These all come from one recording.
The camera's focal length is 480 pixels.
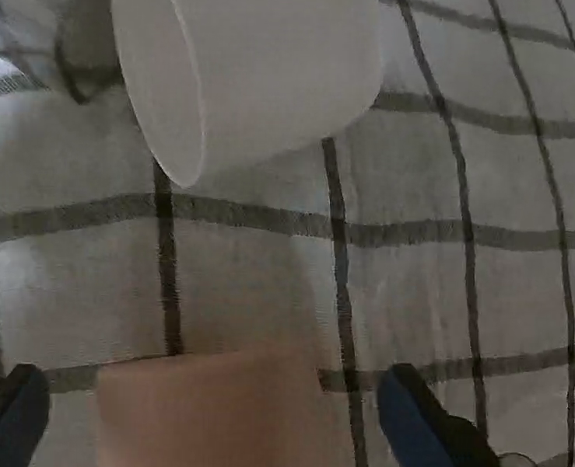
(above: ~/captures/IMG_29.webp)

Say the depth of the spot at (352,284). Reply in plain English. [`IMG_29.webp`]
I'd estimate 0.167m.
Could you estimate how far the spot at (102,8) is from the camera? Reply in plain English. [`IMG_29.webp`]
The depth is 0.123m.
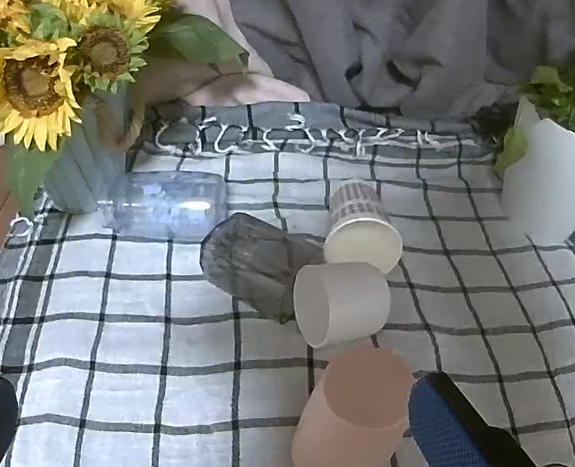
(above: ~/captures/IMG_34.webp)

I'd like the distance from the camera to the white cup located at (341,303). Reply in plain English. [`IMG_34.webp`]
The depth is 0.368m.
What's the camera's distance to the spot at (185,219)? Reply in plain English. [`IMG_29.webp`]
Maybe 0.155m.
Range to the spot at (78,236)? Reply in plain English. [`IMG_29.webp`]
Somewhere near 0.144m.
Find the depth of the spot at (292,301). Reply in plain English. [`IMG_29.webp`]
0.160m.
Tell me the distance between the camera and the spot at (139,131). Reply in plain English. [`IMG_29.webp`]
Somewhere near 0.153m.
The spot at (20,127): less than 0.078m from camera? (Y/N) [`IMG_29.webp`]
N
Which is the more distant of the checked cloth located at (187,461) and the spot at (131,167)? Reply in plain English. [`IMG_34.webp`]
The spot at (131,167) is farther.
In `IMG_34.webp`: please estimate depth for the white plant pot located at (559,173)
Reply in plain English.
Roughly 0.459m.
